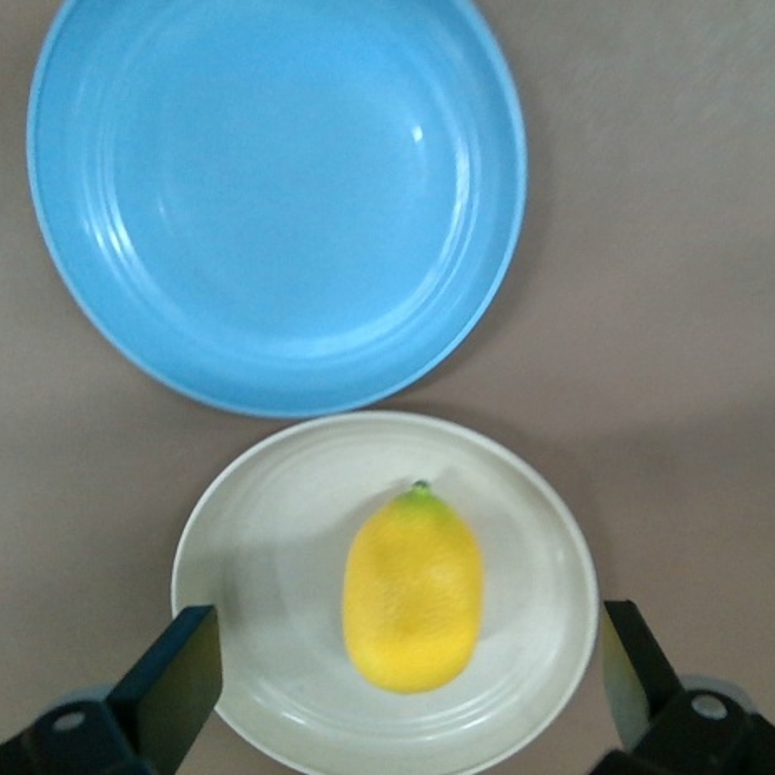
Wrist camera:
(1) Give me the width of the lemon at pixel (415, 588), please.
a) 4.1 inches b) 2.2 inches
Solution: b
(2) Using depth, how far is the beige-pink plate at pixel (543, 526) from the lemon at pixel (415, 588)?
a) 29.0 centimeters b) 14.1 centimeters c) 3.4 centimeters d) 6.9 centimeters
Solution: d
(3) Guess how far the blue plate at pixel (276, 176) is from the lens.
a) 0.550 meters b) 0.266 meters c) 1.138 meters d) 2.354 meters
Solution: b
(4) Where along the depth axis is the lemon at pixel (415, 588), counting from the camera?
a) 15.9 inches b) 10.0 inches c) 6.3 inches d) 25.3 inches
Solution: b
